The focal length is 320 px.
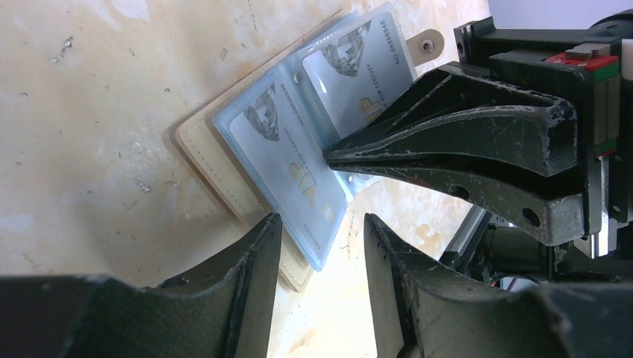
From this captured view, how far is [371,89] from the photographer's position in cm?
19.4

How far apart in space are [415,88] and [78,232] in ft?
0.549

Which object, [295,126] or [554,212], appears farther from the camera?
[295,126]

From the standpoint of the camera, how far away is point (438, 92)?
161 mm

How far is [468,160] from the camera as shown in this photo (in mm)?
138

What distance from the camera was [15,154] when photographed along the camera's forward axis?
9.6 centimetres

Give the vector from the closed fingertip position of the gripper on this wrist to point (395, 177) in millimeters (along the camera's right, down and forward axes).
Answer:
(38, -20, 16)

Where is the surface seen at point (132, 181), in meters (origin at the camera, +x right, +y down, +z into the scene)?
(-0.070, 0.001, 0.119)

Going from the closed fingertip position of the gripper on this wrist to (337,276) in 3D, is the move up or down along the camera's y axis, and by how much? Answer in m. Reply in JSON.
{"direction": "down", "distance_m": 0.042}

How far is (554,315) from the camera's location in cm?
3.2

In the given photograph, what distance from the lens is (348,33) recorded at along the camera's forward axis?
0.598 ft

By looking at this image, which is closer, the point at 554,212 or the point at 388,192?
the point at 554,212

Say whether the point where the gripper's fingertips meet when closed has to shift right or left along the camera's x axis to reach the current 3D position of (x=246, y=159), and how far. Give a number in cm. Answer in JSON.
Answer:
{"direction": "left", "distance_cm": 3.3}

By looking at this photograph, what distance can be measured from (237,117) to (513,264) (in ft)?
1.216

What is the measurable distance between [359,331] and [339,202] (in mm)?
92

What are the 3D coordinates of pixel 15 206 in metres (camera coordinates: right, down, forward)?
(-0.092, 0.008, 0.095)

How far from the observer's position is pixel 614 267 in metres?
0.293

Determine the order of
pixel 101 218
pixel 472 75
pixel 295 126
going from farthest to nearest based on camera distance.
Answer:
pixel 295 126 > pixel 472 75 > pixel 101 218

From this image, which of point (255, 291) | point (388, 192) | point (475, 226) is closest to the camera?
point (255, 291)

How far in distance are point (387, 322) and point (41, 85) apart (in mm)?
129

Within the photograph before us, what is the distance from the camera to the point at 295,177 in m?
0.166

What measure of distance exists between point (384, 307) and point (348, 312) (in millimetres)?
122

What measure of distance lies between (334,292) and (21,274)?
15.0 centimetres

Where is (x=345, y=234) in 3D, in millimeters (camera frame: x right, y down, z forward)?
(15, 36, 212)

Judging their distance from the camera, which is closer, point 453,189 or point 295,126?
point 453,189

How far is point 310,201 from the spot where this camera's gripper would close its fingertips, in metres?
0.027

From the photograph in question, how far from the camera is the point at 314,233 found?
175 mm
